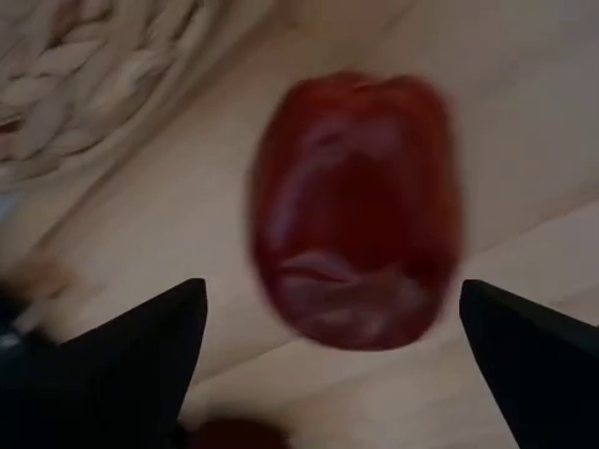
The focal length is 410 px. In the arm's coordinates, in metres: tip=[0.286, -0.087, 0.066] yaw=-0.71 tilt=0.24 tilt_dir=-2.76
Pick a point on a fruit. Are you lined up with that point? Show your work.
Fruit: pixel (356, 206)
Spot straight below the gripper: (340, 282)
Gap right in the image ≈ 0.004 m
Gap up in the image ≈ 0.020 m
Image right, in the arm's axes = (cos(yaw), sin(yaw)) = (cos(-0.71), sin(-0.71)) = (0.758, -0.652)
Image up, in the arm's axes = (-sin(yaw), cos(yaw)) = (0.652, 0.758)
Move = gap right × image right + gap up × image up = 0.004 × (0.758, -0.652) + 0.020 × (0.652, 0.758) = (0.016, 0.013) m
New position = tip + move = (0.286, -0.087) + (0.016, 0.013) = (0.302, -0.074) m
Length of the move = √(0.016² + 0.013²) = 0.021 m
Lined up (within 0.02 m)? 0.021 ≥ 0.02, so no
